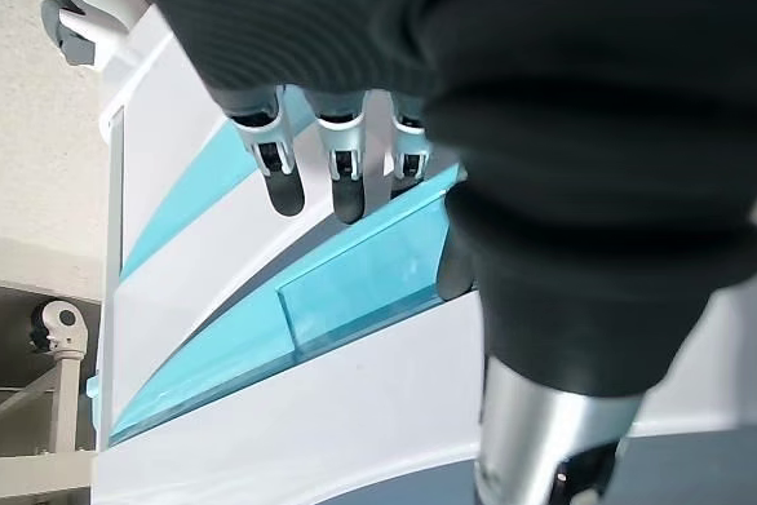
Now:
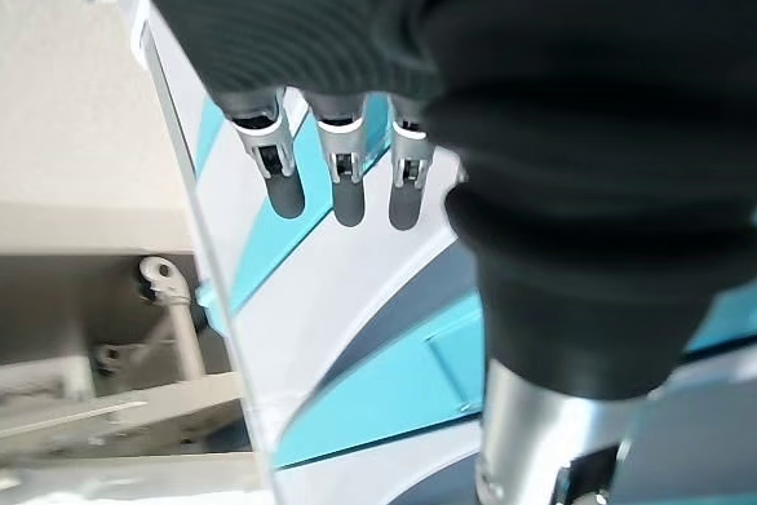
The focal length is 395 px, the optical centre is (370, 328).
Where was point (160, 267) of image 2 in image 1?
[65, 314]
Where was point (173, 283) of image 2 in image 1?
[73, 334]
